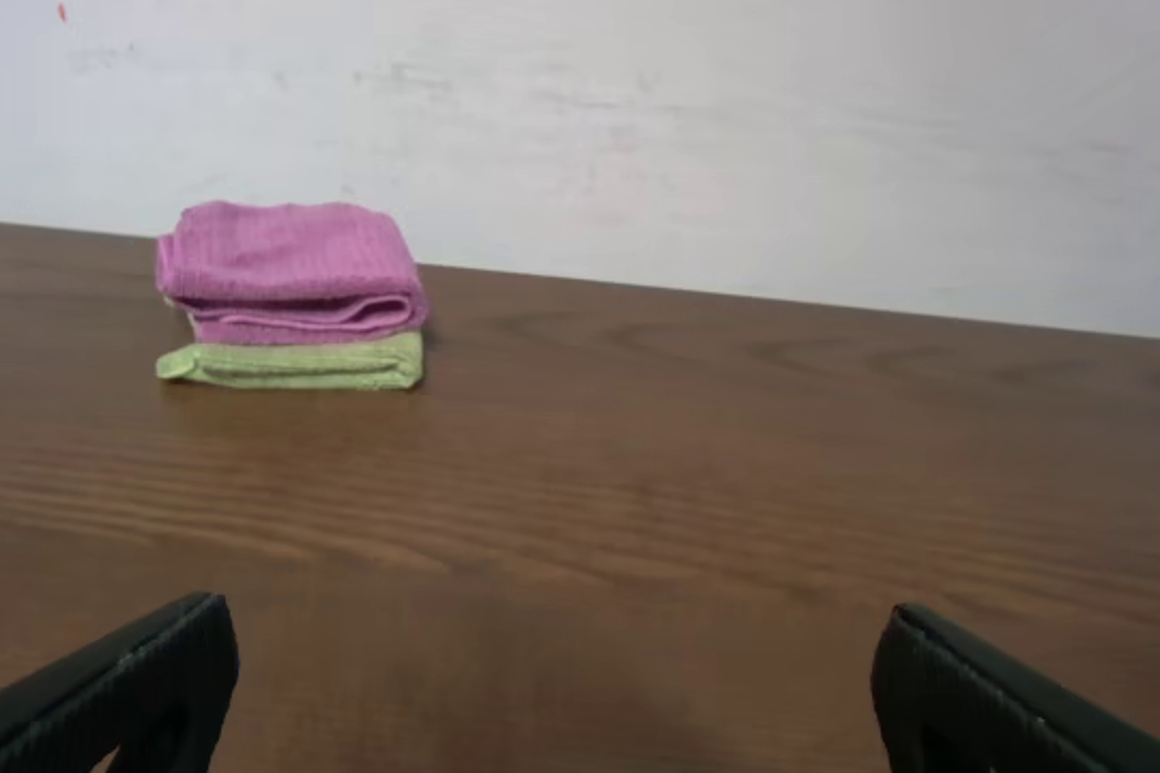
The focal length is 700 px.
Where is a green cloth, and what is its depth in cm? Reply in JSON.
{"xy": [370, 363], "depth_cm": 42.9}
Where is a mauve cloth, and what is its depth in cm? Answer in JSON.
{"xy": [280, 275], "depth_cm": 41.9}
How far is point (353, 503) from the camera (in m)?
0.355
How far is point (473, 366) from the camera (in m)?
0.479
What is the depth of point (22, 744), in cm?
5.9
